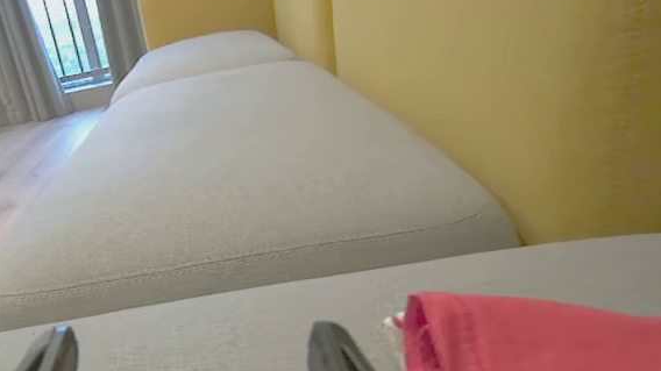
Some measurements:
How much more distant from the viewpoint is the point at (183, 48) than the point at (524, 175), in inches?
Answer: approx. 62.9 inches
How much more distant from the viewpoint is the point at (80, 78) than the point at (542, 186), in inches?
Answer: approx. 115.9 inches
How much more distant from the viewpoint is the point at (589, 114) than the point at (620, 347), in inches?
Answer: approx. 12.1 inches
How far from the camera would you say the point at (442, 44) is, in inches?
Answer: approx. 31.9 inches
Could you work out the distance between the point at (80, 78) and the point at (524, 175), in inches?
Answer: approx. 136.3 inches
